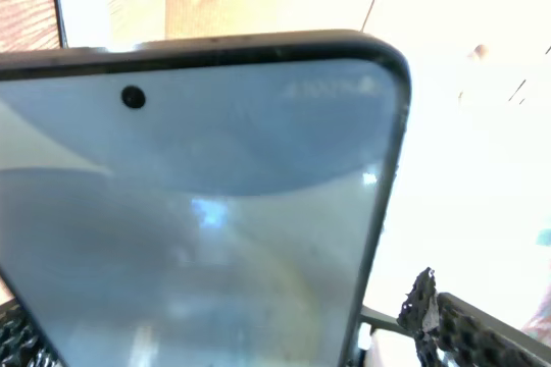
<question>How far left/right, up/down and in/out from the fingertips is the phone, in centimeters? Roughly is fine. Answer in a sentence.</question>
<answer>Getting the fingertips onto the phone requires moving 1 centimeter to the left, 5 centimeters up and 2 centimeters back.</answer>
